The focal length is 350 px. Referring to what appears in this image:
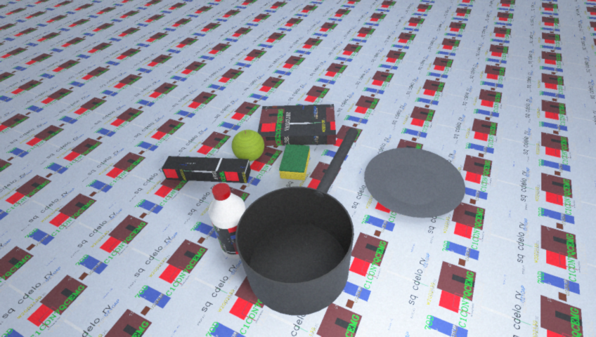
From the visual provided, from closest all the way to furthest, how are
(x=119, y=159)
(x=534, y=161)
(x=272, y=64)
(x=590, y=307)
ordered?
(x=590, y=307) → (x=534, y=161) → (x=119, y=159) → (x=272, y=64)

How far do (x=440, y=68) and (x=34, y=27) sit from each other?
180.8 cm

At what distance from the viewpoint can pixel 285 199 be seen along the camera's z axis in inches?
26.82

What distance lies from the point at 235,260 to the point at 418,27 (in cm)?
120.9

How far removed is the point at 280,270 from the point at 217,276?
120mm

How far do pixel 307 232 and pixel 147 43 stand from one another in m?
1.170

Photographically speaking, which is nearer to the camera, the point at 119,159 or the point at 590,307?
the point at 590,307

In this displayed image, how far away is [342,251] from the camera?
0.683 metres

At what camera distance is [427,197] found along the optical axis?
768 mm

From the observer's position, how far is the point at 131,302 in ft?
2.089

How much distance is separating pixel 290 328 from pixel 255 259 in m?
0.150

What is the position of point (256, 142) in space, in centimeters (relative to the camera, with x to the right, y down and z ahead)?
(-10.1, -6.2, 84.7)

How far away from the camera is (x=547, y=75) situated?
1102 millimetres

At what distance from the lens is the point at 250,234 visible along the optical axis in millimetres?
665

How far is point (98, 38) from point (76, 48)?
100 mm

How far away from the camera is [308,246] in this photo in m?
0.696

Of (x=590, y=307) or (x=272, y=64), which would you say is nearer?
(x=590, y=307)

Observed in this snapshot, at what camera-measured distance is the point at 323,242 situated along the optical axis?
0.700 meters

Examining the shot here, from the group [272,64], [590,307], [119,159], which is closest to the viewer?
[590,307]

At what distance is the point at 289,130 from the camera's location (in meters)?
0.924

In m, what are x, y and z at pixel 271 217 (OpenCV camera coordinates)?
(-0.053, 0.099, 0.699)

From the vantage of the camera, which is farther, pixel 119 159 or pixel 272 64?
pixel 272 64

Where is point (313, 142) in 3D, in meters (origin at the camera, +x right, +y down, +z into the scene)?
(0.041, -0.069, 0.917)
